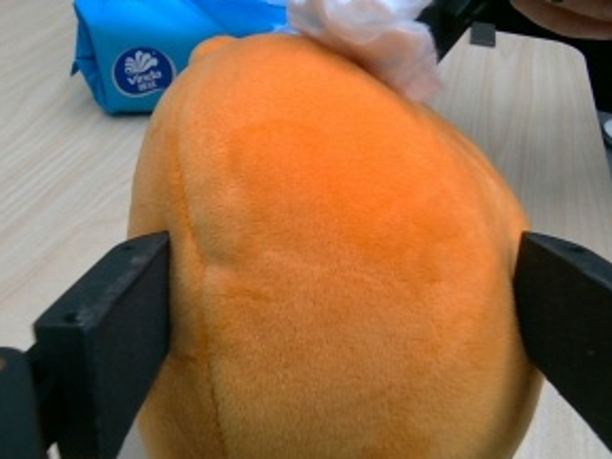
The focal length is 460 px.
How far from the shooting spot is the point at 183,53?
0.262m

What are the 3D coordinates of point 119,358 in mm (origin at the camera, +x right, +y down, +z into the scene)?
(-27, 19, 67)

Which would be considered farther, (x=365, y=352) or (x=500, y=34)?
(x=500, y=34)

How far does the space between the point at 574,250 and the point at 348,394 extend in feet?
0.166

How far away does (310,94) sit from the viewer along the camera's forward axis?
89 mm

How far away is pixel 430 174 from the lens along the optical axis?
8.8cm

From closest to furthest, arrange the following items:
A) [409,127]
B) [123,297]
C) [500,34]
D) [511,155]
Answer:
[123,297] → [409,127] → [511,155] → [500,34]

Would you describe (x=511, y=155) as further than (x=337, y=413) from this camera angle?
Yes

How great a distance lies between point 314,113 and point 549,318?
5.8 cm

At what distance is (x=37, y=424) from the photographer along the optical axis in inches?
2.02

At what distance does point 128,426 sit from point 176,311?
2.0 cm

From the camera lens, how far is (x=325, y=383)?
0.074 m

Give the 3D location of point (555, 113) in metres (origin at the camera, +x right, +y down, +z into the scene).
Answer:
(0.174, -0.081, 0.319)

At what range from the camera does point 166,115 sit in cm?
9.3

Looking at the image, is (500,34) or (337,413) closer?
(337,413)

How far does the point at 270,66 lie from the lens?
92mm

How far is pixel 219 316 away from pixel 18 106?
0.292 m

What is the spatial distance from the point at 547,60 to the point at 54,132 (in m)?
0.374

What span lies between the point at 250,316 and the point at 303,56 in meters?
0.054

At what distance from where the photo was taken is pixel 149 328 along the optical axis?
7.6cm

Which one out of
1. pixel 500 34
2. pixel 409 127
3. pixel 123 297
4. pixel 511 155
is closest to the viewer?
pixel 123 297

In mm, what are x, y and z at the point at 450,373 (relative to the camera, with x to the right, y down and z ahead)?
(24, 24, 78)

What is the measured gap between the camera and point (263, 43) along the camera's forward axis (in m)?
0.099
